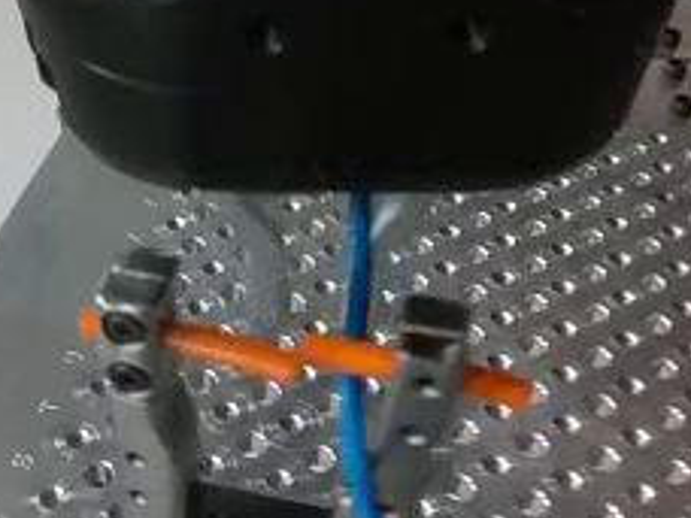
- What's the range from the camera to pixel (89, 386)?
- about 280 mm
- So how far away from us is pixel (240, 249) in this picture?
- about 329 mm
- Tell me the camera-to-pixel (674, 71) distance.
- about 440 mm
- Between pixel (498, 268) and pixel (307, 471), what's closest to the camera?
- pixel (307, 471)
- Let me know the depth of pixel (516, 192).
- about 370 mm
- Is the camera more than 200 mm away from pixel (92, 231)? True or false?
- true
